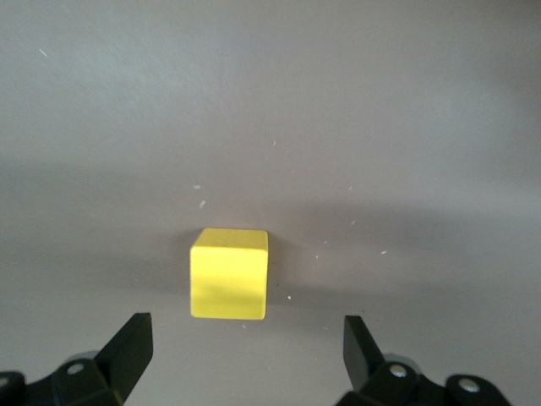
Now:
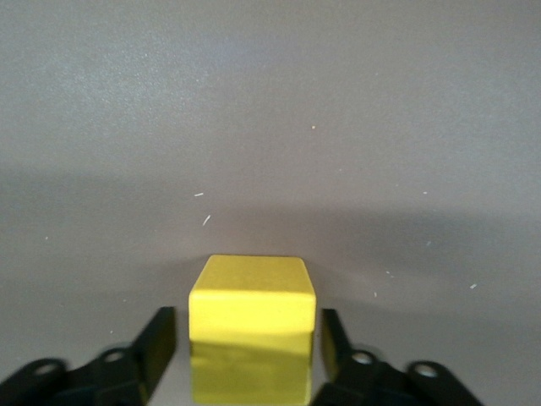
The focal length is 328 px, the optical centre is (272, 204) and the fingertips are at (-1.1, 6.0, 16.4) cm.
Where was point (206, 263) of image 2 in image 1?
[201, 232]
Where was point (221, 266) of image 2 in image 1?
[211, 234]
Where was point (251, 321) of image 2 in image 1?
[229, 265]
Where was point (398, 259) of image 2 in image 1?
[332, 233]
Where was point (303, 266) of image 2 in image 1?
[266, 235]
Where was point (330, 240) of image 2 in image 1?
[286, 219]
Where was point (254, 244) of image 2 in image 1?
[234, 221]
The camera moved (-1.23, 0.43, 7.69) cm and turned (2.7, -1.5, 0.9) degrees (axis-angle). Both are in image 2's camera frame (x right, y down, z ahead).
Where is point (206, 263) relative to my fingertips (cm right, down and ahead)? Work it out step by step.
Same point in image 1: (201, 232)
Lens distortion: small
With the camera's turn undone = (201, 232) rotated by (-2.7, 1.5, -0.9) degrees = (210, 249)
Shift in y = 249 - 263 = -14 px
Pixels from centre = 249 - 204 = 45 px
Depth = (focal length * move down - pixels from centre * move ahead) / shift = (328 * 0.43 - 45 * 7.69) / (-14) = (141.04 - 346.05) / (-14) = -205.01 / (-14) = 14.6 cm
Right of the camera = (x - centre x) * depth / focal length = (206 - 272) * 14.6 / 328 = -2.9 cm
Down from the camera = (y - centre y) * depth / focal length = (263 - 204) * 14.6 / 328 = 2.6 cm
From the fingertips = (right, down, depth) - fingertips = (-2.9, 2.6, 14.6) - (-1.1, 6.0, 16.4) = (-1.8, -3.4, -1.8) cm
Would the fingertips close on that exact spot? no
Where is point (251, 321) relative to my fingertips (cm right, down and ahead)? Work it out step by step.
Same point in image 1: (229, 265)
Lens distortion: small
With the camera's turn undone = (229, 265) rotated by (-2.7, 1.5, -0.9) degrees = (238, 282)
Shift in y = 282 - 321 = -39 px
Pixels from centre = 282 - 204 = 78 px
Depth = (focal length * move down - pixels from centre * move ahead) / shift = (328 * 0.43 - 78 * 7.69) / (-39) = (141.04 - 599.82) / (-39) = -458.78 / (-39) = 11.8 cm
Right of the camera = (x - centre x) * depth / focal length = (251 - 272) * 11.8 / 328 = -0.8 cm
Down from the camera = (y - centre y) * depth / focal length = (321 - 204) * 11.8 / 328 = 4.2 cm
From the fingertips = (right, down, depth) - fingertips = (-0.8, 4.2, 11.8) - (-1.1, 6.0, 16.4) = (0.3, -1.8, -4.6) cm
Would the fingertips close on that exact spot? no
